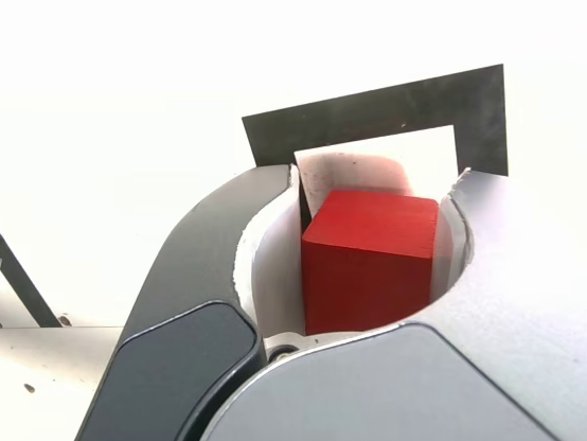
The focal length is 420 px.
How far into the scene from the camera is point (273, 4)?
143 millimetres

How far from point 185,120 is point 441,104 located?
0.335 feet

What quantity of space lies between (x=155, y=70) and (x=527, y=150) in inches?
5.73

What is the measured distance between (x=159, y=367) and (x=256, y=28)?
124mm

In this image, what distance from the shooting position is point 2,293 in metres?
0.27

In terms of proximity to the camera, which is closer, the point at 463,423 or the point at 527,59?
the point at 463,423

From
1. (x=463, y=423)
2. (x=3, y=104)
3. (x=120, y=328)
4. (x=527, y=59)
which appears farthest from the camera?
(x=120, y=328)

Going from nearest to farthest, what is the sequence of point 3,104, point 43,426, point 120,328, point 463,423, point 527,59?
point 463,423
point 527,59
point 3,104
point 120,328
point 43,426

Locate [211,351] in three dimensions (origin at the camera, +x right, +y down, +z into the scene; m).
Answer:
(-0.013, 0.021, 0.067)

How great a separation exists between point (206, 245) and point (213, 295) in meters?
0.01

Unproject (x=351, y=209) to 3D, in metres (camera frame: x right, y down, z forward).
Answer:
(0.020, -0.004, 0.145)

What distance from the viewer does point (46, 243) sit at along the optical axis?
0.23 meters

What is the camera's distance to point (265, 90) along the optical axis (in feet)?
0.52

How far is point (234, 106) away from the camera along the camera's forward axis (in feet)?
0.54

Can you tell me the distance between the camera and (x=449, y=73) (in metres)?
0.14

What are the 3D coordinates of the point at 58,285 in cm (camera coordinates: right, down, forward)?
(-14.2, 3.9, 25.2)

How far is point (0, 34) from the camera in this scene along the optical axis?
17.6 cm

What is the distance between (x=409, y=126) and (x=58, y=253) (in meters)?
0.20

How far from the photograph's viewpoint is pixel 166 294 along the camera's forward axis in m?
0.08

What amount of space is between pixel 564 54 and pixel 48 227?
250 millimetres

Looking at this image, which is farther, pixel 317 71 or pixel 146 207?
pixel 146 207

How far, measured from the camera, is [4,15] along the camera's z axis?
17.1 cm

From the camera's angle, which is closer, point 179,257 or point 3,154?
point 179,257
